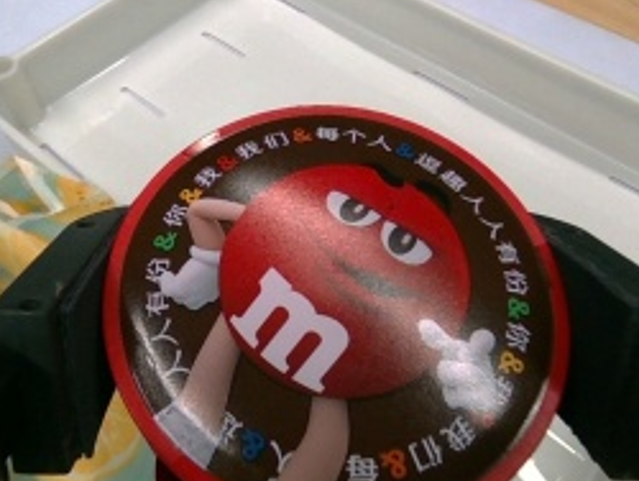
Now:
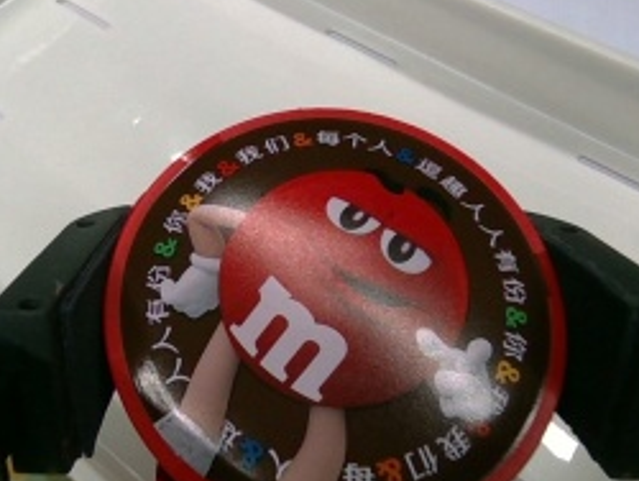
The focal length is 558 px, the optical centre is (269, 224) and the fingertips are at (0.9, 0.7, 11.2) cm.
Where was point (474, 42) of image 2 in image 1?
[531, 86]
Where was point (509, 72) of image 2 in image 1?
[558, 111]
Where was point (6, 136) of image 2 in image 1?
[166, 129]
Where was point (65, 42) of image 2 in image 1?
[208, 64]
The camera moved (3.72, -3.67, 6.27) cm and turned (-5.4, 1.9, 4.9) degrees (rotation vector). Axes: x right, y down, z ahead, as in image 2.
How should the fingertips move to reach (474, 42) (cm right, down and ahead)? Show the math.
Same point in image 1: (531, 86)
Lens distortion: small
With the camera's turn undone = (531, 86) rotated by (5.4, -1.9, -4.9) degrees = (501, 10)
Disparity in y = 10 - 42 = -32 px
Pixels from centre = 10 - 224 = -214 px
Depth = (focal length * move down - pixels from centre * move ahead) / disparity = (558 * (-3.67) - (-214) * 6.27) / (-32) = (-2047.86 - (-1341.78)) / (-32) = -706.08 / (-32) = 22.1 cm
Right of the camera = (x - centre x) * depth / focal length = (474 - 269) * 22.1 / 558 = 8.1 cm
Down from the camera = (y - centre y) * depth / focal length = (42 - 224) * 22.1 / 558 = -7.2 cm
Offset = (right, down, depth) - fingertips = (8.1, -7.2, 22.1) - (0.9, 0.7, 11.2) = (7.2, -7.9, 10.9) cm
Between the fingers? no
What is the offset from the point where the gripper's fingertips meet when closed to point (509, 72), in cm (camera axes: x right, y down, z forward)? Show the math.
Same point in image 1: (558, 111)
Lens distortion: small
With the camera's turn undone = (558, 111) rotated by (5.4, -1.9, -4.9) degrees = (529, 33)
Disparity in y = 33 - 72 = -39 px
Pixels from centre = 33 - 224 = -191 px
Depth = (focal length * move down - pixels from centre * move ahead) / disparity = (558 * (-3.67) - (-191) * 6.27) / (-39) = (-2047.86 - (-1197.57)) / (-39) = -850.29 / (-39) = 21.8 cm
Right of the camera = (x - centre x) * depth / focal length = (509 - 269) * 21.8 / 558 = 9.4 cm
Down from the camera = (y - centre y) * depth / focal length = (72 - 224) * 21.8 / 558 = -5.9 cm
Offset = (right, down, depth) - fingertips = (9.4, -5.9, 21.8) - (0.9, 0.7, 11.2) = (8.5, -6.6, 10.6) cm
Between the fingers? no
